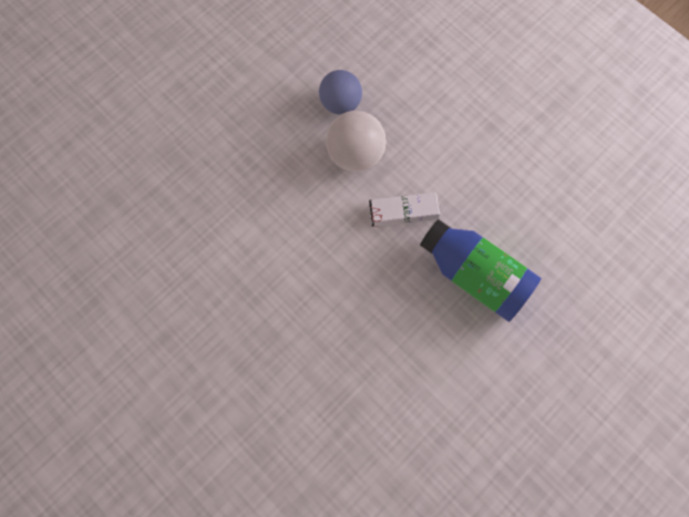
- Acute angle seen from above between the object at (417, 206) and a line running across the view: 6°
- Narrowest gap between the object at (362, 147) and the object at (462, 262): 8.1 centimeters
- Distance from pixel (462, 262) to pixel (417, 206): 7.9 centimeters
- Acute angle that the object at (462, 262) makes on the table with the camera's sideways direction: 38°
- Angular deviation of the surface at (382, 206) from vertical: 90°
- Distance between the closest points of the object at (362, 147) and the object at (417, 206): 2.8 centimeters
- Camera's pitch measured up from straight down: 16°
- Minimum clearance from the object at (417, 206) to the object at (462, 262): 1.1 centimeters
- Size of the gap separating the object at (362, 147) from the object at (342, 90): 0.9 centimeters
